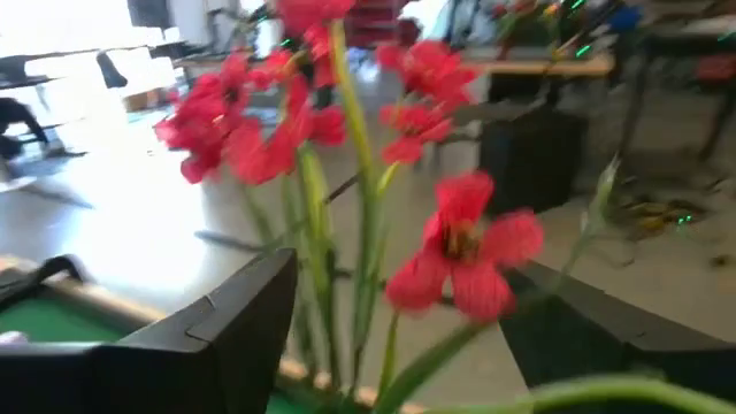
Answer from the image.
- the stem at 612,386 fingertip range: 2 inches
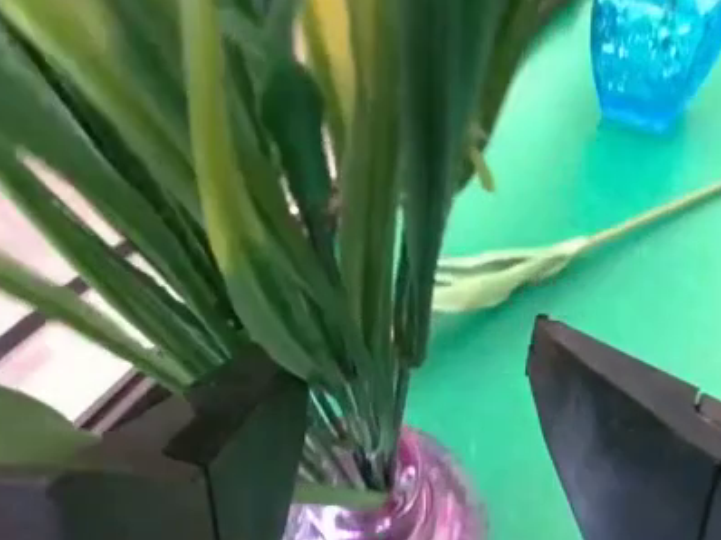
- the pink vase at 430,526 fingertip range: 3 inches
